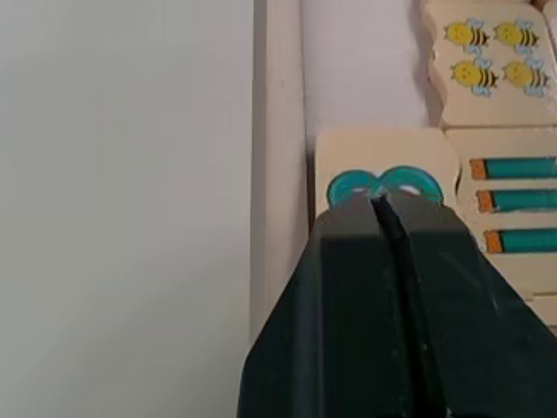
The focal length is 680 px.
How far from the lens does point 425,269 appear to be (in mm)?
73

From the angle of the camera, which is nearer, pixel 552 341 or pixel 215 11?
pixel 552 341

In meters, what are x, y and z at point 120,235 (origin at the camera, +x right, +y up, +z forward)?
(-0.030, -0.005, 0.131)

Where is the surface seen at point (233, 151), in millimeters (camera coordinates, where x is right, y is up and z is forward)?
(-9, 12, 140)

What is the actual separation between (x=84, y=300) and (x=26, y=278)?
1.2 centimetres

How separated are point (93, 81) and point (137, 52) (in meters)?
0.012

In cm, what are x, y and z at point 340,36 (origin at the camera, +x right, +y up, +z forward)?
(1.4, 4.0, 15.3)

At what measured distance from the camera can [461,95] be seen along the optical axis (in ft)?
0.461

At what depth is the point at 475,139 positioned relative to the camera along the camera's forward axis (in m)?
0.135

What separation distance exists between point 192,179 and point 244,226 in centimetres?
1.5

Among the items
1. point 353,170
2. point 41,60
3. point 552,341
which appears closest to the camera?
point 552,341

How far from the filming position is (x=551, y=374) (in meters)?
0.064

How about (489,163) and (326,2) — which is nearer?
(489,163)

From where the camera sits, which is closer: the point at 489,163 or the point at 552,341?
the point at 552,341

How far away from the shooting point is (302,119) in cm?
14.2

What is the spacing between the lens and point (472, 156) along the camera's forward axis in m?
0.133

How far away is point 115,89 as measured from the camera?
0.486ft

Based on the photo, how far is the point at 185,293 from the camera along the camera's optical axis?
0.412ft

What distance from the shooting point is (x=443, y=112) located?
0.455 ft

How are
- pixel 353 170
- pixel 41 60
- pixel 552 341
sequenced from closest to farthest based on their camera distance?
pixel 552 341
pixel 353 170
pixel 41 60

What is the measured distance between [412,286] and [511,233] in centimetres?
6.1
